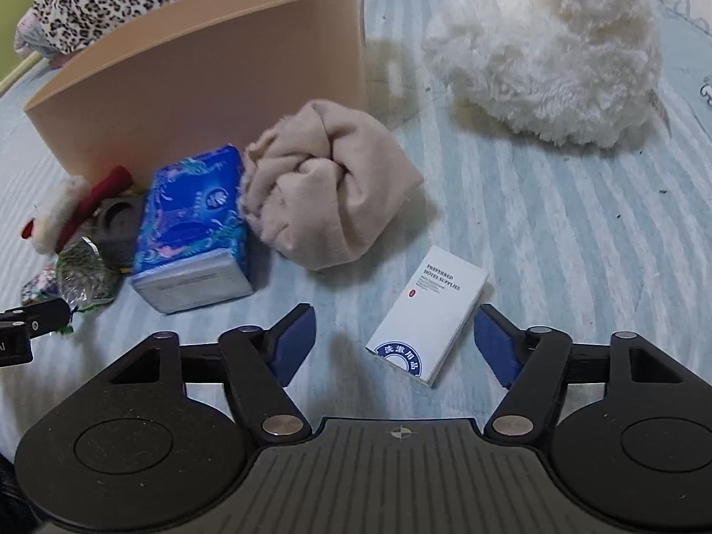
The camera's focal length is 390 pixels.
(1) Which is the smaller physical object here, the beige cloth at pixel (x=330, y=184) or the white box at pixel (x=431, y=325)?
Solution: the white box
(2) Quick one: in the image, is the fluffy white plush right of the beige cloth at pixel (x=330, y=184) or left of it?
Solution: right
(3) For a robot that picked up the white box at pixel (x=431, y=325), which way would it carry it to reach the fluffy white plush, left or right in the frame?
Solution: right
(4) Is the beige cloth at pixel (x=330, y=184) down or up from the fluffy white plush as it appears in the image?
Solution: down
